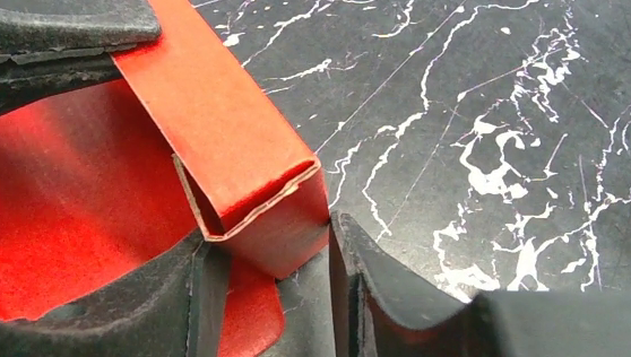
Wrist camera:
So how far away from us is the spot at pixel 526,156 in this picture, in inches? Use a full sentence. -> From the lens, the spot at pixel 526,156 is about 8.6 inches away.
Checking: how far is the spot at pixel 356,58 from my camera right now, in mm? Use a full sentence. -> The spot at pixel 356,58 is at a depth of 237 millimeters.
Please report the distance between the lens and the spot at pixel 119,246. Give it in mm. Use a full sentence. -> In this image, the depth of the spot at pixel 119,246 is roughly 169 millimeters.
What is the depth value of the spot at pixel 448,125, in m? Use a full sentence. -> The distance from the camera to the spot at pixel 448,125 is 0.221 meters.
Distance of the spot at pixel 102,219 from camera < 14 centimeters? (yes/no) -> no
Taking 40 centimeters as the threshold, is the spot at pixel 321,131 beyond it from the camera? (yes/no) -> no
